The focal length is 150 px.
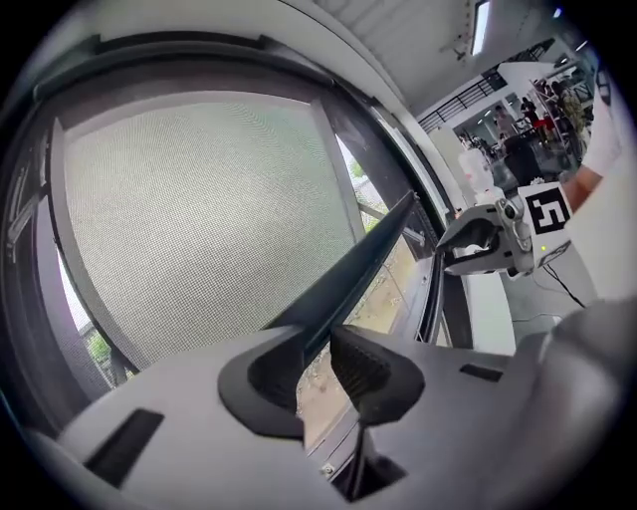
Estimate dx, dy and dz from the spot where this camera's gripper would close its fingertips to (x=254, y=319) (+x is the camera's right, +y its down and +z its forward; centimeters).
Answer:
(-16.3, 11.3, 23.3)

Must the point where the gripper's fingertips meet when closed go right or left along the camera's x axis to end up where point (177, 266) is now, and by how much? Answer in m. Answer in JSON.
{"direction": "left", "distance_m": 0.280}

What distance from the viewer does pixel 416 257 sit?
55.1 centimetres

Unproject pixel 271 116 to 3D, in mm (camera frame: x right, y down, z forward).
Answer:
(-139, -423, 358)

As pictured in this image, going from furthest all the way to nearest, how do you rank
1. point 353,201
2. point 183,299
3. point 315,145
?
point 353,201 > point 315,145 > point 183,299

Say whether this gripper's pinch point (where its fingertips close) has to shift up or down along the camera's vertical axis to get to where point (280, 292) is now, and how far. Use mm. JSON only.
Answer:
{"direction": "down", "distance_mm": 54}

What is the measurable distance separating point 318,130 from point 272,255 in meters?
0.524

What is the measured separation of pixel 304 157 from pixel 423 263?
57.5cm

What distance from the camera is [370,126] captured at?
417 millimetres

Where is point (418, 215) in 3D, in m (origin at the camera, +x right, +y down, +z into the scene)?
(0.356, -0.130, 0.457)

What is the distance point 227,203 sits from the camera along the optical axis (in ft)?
0.990

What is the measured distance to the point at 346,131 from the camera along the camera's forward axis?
476 mm

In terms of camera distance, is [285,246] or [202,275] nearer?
[202,275]

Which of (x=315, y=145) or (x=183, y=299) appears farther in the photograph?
(x=315, y=145)

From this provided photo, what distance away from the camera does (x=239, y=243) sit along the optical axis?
0.324 meters

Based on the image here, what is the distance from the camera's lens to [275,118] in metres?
0.369

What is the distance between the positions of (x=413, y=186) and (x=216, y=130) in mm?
598

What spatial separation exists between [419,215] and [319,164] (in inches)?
15.73

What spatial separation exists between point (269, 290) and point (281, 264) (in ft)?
0.250

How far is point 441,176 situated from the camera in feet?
6.583

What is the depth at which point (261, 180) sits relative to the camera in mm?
356

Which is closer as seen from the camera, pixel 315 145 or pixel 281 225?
pixel 281 225

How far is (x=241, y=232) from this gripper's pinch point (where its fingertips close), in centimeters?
30.0

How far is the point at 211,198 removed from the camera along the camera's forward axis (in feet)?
0.906

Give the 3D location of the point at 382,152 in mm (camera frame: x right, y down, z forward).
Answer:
(228, -344, 436)

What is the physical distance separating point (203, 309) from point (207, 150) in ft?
1.152

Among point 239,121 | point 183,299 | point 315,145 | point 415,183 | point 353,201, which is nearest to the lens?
point 183,299
